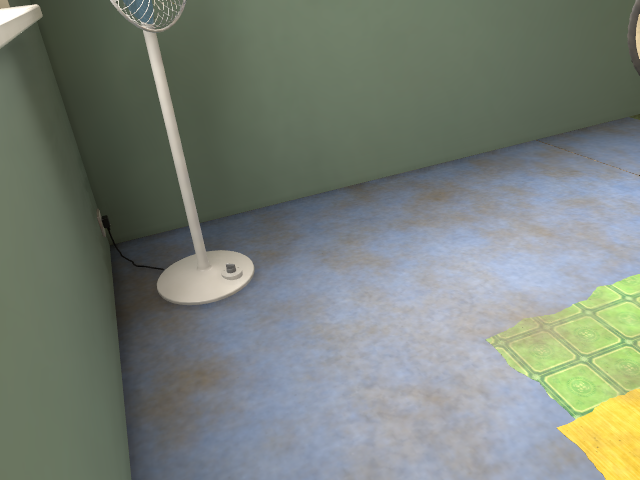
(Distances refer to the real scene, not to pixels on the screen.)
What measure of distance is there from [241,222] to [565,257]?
47.43 inches

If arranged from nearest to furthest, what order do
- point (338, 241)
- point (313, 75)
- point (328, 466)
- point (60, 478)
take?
point (60, 478) → point (328, 466) → point (338, 241) → point (313, 75)

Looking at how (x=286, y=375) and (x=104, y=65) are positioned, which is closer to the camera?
(x=286, y=375)

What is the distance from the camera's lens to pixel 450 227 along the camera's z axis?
1926mm

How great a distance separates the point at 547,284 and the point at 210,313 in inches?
39.89

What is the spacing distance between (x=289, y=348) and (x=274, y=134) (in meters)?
1.03

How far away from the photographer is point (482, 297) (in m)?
1.53

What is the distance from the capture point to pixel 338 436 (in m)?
1.13

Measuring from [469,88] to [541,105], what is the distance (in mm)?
460

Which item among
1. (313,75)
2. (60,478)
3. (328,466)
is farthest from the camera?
(313,75)

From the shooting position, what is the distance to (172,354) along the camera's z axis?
4.699 ft

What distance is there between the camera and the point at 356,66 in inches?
84.37

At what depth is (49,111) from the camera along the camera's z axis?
1386 mm

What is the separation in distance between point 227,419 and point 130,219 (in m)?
1.11

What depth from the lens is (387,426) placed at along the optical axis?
1145 millimetres

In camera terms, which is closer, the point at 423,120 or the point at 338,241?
the point at 338,241

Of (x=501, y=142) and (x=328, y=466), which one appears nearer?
(x=328, y=466)

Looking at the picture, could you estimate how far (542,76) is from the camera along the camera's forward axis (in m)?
2.52

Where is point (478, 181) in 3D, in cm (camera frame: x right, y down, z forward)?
(68.9, -25.4, 227.2)

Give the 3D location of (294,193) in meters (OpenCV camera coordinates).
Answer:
(-0.111, -0.202, 2.274)

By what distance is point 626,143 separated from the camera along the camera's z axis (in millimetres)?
2504

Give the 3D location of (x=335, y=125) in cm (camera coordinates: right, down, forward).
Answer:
(6.6, -48.5, 221.6)

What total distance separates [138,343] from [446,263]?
3.219ft
